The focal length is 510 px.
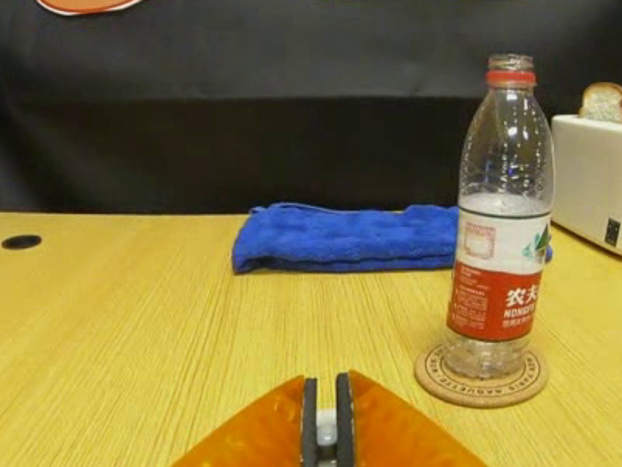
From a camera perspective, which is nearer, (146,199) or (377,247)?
(377,247)

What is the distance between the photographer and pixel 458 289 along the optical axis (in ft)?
0.924

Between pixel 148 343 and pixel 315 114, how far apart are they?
41.2cm

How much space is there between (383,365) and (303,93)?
17.07 inches

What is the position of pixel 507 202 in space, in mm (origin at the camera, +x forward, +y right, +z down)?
(250, 105, -17)

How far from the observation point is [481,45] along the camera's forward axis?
58.1 cm

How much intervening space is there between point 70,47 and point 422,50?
51.3 centimetres

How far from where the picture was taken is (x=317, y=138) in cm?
64.3

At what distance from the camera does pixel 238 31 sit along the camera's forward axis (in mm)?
612

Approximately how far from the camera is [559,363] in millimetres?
296

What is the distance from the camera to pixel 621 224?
440 mm

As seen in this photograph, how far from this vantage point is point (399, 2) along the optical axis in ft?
1.906

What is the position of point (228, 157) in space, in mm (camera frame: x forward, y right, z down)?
(662, -113, -116)

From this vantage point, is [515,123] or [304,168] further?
[304,168]

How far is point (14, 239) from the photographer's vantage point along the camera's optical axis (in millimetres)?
553

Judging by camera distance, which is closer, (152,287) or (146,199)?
(152,287)

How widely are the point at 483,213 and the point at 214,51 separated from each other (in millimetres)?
502
